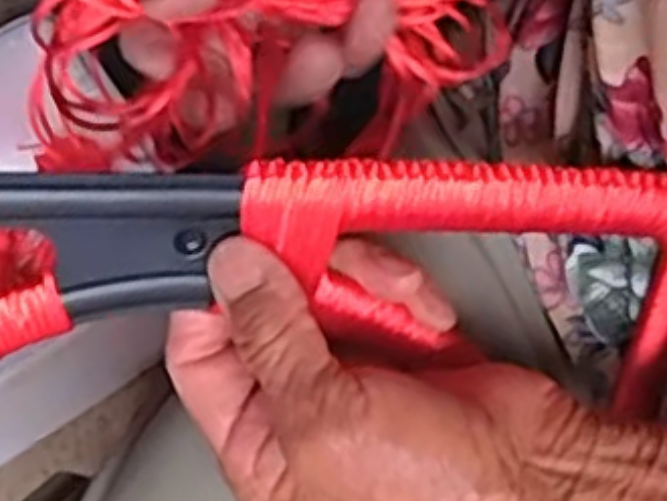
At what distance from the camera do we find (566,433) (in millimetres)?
306

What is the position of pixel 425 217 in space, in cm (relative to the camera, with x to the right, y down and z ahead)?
(2.6, -0.9, 32.2)

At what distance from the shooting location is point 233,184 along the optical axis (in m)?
0.31

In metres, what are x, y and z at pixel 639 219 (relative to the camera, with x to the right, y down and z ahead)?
(0.091, -0.009, 0.339)

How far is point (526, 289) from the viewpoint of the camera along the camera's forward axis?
38.6 cm

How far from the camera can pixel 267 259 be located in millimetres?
311

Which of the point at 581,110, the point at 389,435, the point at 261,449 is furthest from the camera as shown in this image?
the point at 581,110

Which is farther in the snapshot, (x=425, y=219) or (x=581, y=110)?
(x=581, y=110)

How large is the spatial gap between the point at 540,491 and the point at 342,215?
0.297 ft

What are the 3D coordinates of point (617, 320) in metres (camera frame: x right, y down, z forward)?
(0.095, 0.023, 0.381)

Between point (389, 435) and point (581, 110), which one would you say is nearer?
point (389, 435)

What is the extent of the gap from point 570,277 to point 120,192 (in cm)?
15.5

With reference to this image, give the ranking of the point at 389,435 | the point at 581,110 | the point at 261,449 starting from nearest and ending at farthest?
the point at 389,435
the point at 261,449
the point at 581,110

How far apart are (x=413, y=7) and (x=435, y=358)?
0.12m

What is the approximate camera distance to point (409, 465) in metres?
0.29

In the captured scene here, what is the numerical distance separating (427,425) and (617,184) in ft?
0.32

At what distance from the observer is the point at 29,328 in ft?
1.02

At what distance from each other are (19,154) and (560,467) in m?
0.66

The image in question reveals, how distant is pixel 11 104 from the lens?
2.633ft

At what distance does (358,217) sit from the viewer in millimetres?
316

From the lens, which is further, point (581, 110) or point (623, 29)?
point (581, 110)

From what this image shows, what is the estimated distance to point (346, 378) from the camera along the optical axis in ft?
0.96

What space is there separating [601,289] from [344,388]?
0.417 ft
